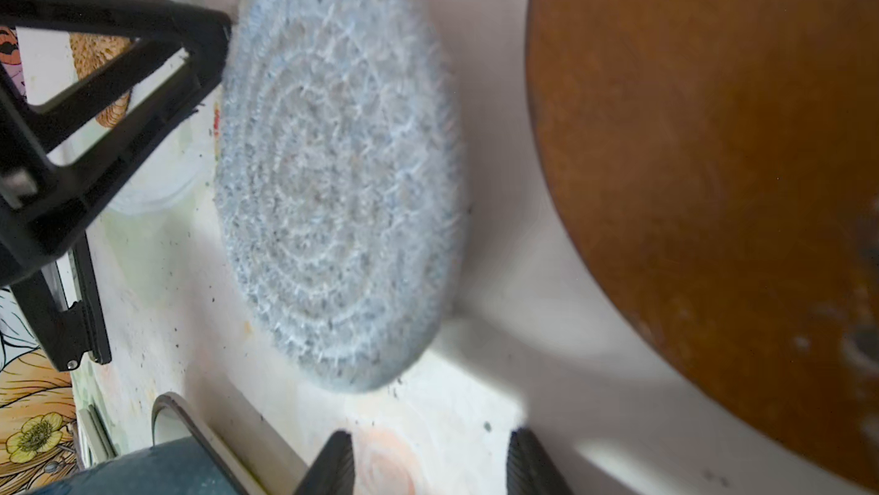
Measured against the claw, the brown disc coaster located at (779, 144) lies right.
Lining up the fingers on the grey-blue coaster located at (337, 158) means moving them 20 millimetres to the left and 55 millimetres up.
The brown disc coaster located at (779, 144) has a depth from the camera of 51 millimetres.
Along where the gripper points, the separation between its tips and the grey-blue coaster located at (337, 158) is 31 millimetres.
Aligning the fingers with the brown disc coaster located at (779, 144), as seen in the wrist camera, takes a vertical move of 72 millimetres up.
